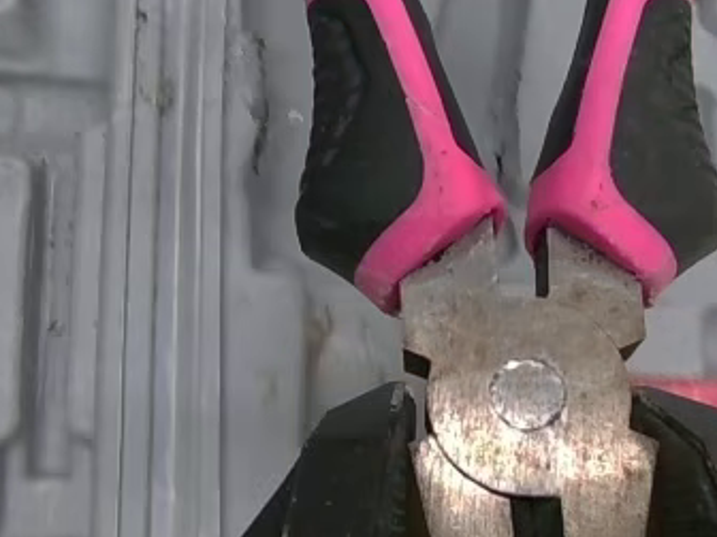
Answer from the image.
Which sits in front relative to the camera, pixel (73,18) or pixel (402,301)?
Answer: Pixel (402,301).
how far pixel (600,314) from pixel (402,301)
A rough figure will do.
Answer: 2 cm.
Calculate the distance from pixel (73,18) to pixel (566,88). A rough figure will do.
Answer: 10 cm.
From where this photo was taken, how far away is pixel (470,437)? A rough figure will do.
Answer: 8 cm.
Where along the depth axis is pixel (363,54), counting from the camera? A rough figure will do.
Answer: 9 cm.
